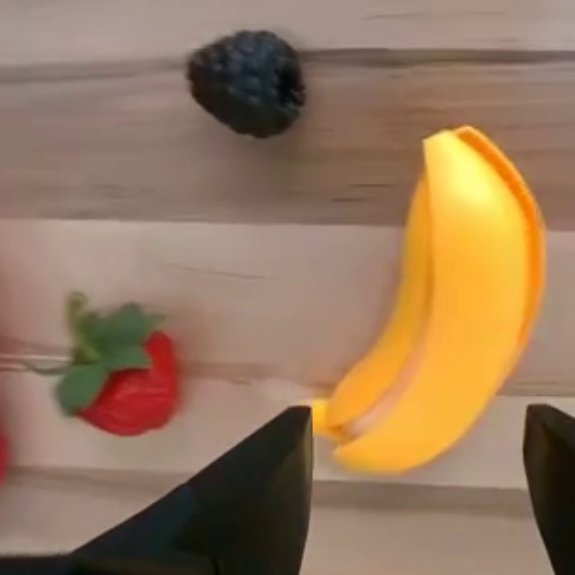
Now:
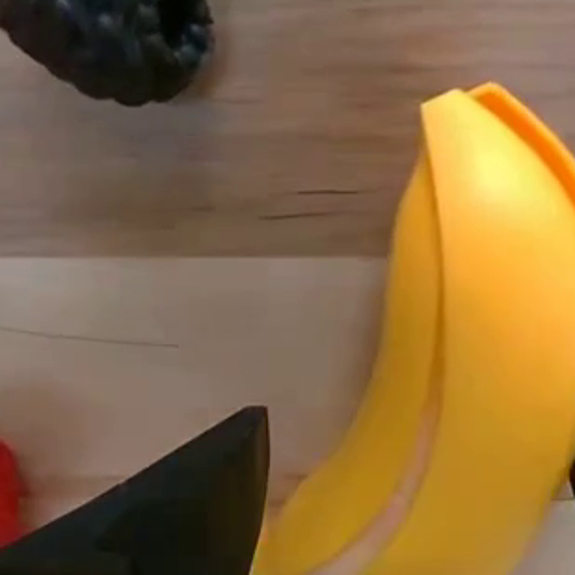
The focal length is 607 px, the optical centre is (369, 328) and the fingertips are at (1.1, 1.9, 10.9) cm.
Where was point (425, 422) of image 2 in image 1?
[418, 340]
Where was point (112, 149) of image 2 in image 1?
[243, 159]
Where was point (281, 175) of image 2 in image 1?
[344, 174]
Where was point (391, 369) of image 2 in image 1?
[402, 293]
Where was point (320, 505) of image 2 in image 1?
[357, 382]
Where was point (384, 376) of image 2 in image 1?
[401, 302]
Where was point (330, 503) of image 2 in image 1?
[364, 376]
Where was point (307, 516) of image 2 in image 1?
[349, 390]
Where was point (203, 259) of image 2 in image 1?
[295, 225]
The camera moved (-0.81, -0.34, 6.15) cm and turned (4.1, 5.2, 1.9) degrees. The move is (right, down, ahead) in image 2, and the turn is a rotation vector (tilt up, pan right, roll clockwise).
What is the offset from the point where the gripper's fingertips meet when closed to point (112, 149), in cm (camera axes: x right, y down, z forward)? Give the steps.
In image 1: (243, 159)
Lens distortion: small
With the camera's turn undone = (243, 159) rotated by (-4.1, -5.2, -1.9) degrees = (182, 207)
Shift in x = 182 - 112 = 70 px
Pixels from centre = 182 - 369 = -187 px
Depth = (focal length · move right - pixels from centre · move ahead) / shift = (607 · (-0.81) - (-187) · 6.15) / 70 = (-491.67 - (-1150.05)) / 70 = 658.38 / 70 = 9.4 cm
Right of the camera = (x - centre x) · depth / focal length = (112 - 369) · 9.4 / 607 = -4.0 cm
Down from the camera = (y - centre y) · depth / focal length = (149 - 328) · 9.4 / 607 = -2.8 cm
From the fingertips = (right, down, depth) - fingertips = (-4.0, -2.8, 9.4) - (1.1, 1.9, 10.9) = (-5.1, -4.7, -1.5) cm
Between the fingers? no
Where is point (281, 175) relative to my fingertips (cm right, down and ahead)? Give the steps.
In image 1: (344, 174)
Lens distortion: small
With the camera's turn undone = (344, 174) rotated by (-4.1, -5.2, -1.9) degrees = (285, 220)
Shift in y = 220 - 175 = 45 px
Pixels from centre = 220 - 328 = -108 px
Depth = (focal length · move down - pixels from centre · move ahead) / shift = (607 · (-0.34) - (-108) · 6.15) / 45 = (-206.38 - (-664.2)) / 45 = 457.82 / 45 = 10.2 cm
Right of the camera = (x - centre x) · depth / focal length = (281 - 369) · 10.2 / 607 = -1.5 cm
Down from the camera = (y - centre y) · depth / focal length = (175 - 328) · 10.2 / 607 = -2.6 cm
From the fingertips = (right, down, depth) - fingertips = (-1.5, -2.6, 10.2) - (1.1, 1.9, 10.9) = (-2.6, -4.5, -0.7) cm
Between the fingers? no
